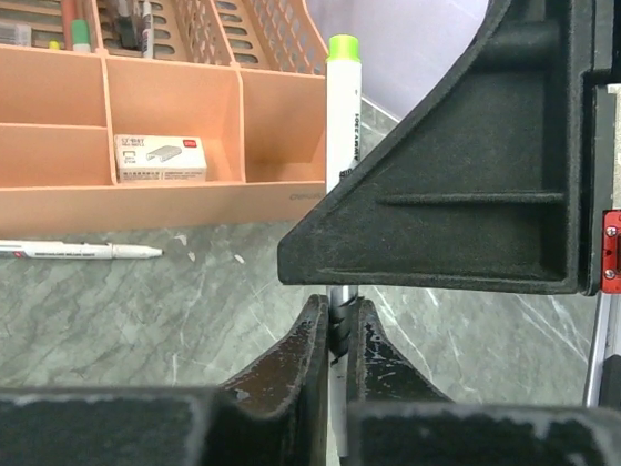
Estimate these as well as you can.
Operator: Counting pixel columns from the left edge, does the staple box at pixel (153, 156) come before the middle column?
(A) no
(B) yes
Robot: (B) yes
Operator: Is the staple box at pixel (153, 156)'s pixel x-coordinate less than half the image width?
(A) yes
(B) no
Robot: (A) yes
